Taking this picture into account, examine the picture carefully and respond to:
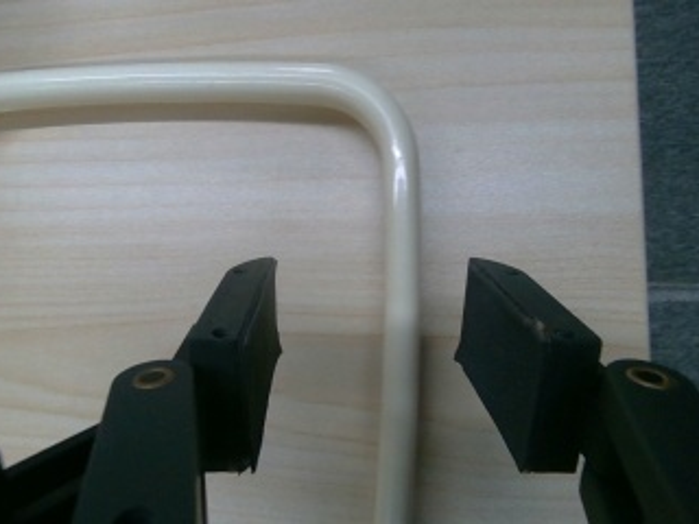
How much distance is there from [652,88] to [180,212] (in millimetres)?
847

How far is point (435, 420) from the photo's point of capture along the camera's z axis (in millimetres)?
133

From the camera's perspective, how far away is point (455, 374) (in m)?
0.13

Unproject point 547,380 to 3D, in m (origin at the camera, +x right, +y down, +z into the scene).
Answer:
(0.029, 0.018, 0.072)

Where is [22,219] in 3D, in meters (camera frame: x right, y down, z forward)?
(-0.106, -0.014, 0.148)

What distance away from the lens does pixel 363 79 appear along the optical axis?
0.14 metres

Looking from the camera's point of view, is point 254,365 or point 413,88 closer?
point 254,365

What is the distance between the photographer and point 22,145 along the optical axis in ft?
0.49

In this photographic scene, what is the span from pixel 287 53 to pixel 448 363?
0.339ft

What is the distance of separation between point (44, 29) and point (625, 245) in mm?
191

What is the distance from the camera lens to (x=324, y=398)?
5.36 inches

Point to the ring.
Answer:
(136, 84)

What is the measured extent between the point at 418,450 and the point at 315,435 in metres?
0.03

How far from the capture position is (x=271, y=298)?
9.6 cm

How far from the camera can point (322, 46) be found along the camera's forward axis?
142 mm

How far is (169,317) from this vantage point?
142 millimetres

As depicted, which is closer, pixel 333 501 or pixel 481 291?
pixel 481 291

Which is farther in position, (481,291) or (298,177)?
(298,177)
